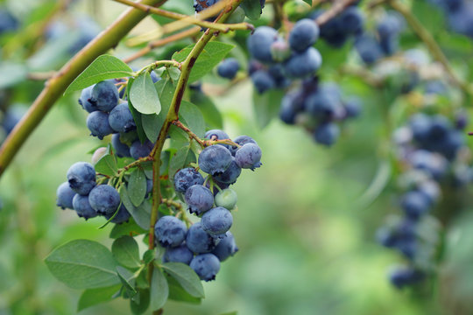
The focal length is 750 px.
Estimate the physical length of the blueberry at pixel (x=303, y=63) from the picture. Answer in m. Tell me briefly.
Answer:
A ruler laid along the blueberry at pixel (x=303, y=63) would read about 0.016m.
